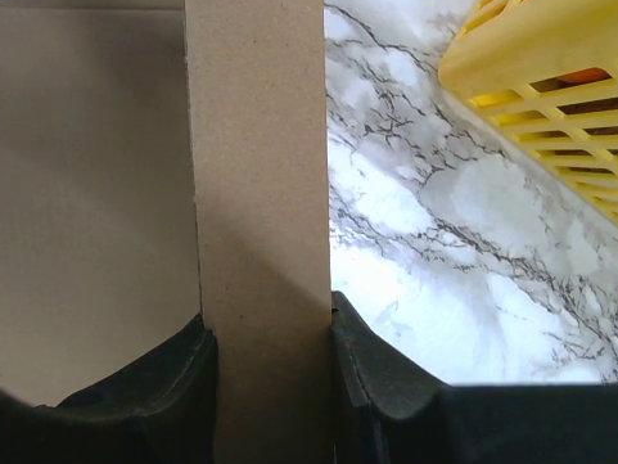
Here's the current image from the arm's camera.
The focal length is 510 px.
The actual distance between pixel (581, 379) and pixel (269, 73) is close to 28.9cm.
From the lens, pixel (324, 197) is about 11.0cm away.
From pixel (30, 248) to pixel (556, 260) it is 27.3cm.
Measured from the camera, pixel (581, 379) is 30.2cm away.
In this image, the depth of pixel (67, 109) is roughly 21.6cm.
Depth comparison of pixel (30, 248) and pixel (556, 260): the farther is pixel (556, 260).
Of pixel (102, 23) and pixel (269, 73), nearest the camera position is pixel (269, 73).
